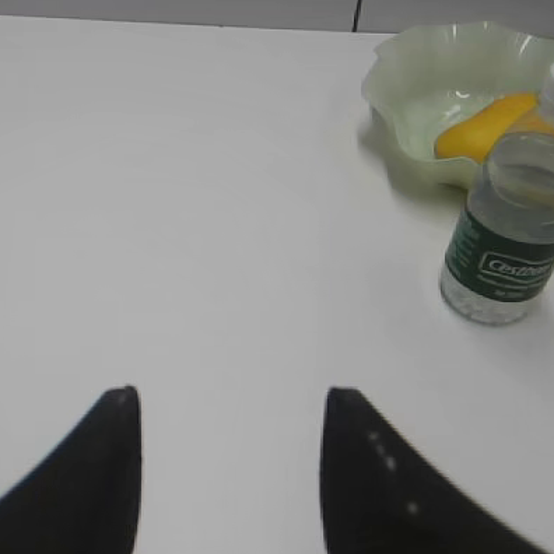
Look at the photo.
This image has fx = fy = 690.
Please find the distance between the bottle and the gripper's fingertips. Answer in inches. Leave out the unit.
12.5
